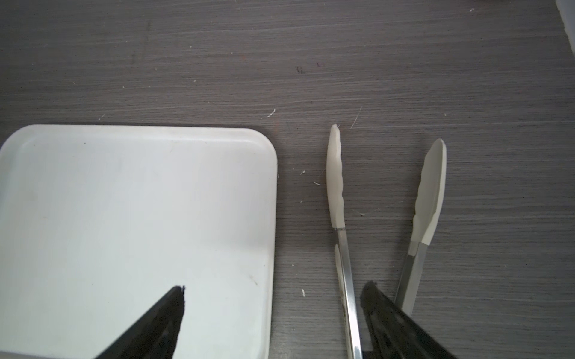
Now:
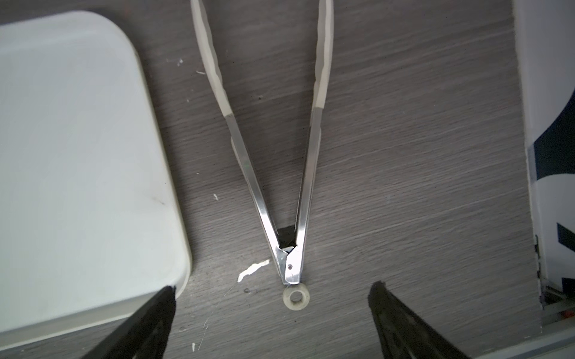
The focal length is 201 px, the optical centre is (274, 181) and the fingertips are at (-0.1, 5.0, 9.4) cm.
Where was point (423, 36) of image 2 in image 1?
[524, 200]
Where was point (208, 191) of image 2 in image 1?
[298, 285]
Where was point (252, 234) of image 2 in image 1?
[329, 345]
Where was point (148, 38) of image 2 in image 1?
[283, 151]
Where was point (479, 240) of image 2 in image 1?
out of view
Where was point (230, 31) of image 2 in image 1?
[347, 159]
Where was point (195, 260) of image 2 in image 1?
[269, 353]
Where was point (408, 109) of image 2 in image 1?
[510, 264]
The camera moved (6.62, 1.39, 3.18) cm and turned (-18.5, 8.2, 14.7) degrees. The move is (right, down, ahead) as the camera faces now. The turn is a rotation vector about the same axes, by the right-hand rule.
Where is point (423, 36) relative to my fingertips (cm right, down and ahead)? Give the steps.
Match in image 1: (524, 200)
Lens distortion: small, but non-square pixels can throw off triangulation
Depth by eye ≈ 17.5 cm
Right of the camera ≈ 13.0 cm
Down from the camera ≈ -11.9 cm
From the fingertips = (right, down, depth) - fingertips = (13.0, -11.9, 17.5) - (-0.1, 5.0, 9.4) = (13.1, -16.9, 8.1) cm
Between the fingers? no
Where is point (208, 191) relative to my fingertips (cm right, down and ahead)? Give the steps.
Match in image 1: (298, 285)
Lens distortion: small
With the camera's turn undone = (298, 285) rotated by (18.5, -8.2, -14.7) degrees = (283, 207)
Disparity in x = 283 - 208 = 75 px
Pixels from centre = 283 - 274 = 9 px
Depth = (focal length * move right - pixels from centre * move ahead) / disparity = (201 * 6.62 - 9 * 3.18) / 75 = (1330.62 - 28.62) / 75 = 1302 / 75 = 17.4 cm
Right of the camera = (x - centre x) * depth / focal length = (208 - 274) * 17.4 / 201 = -5.7 cm
Down from the camera = (y - centre y) * depth / focal length = (191 - 181) * 17.4 / 201 = 0.9 cm
From the fingertips = (right, down, depth) - fingertips = (-5.7, 0.9, 17.4) - (-0.1, 5.0, 9.4) = (-5.6, -4.1, 8.0) cm
Between the fingers? no
